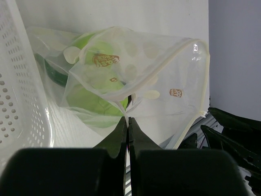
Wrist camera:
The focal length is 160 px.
Q: Work out how far pixel (14, 144) is from pixel (250, 125). Use mm. No need to be exact.
A: Somewhere around 390 millimeters.
Q: how about pixel (250, 125), is it farther than 200 millimeters from the camera
Reply YES or NO.
A: YES
Q: For this image, determine the depth of pixel (246, 56). Use mm. No need to be exact.
A: Roughly 627 millimeters.
Q: Taking 100 millimeters as the threshold, is pixel (32, 39) beyond it from the camera? Reply YES or NO.
A: YES
Q: Pixel (219, 31) to pixel (246, 56), how far? Use mm. No need to be exact.
A: Somewhere around 151 millimeters.
Q: Range to pixel (100, 181)? Use mm. No need to be exact.
A: About 31 millimeters from the camera.
Q: Depth check: which is nearer the camera, pixel (156, 137) or pixel (219, 31)?
A: That's pixel (156, 137).
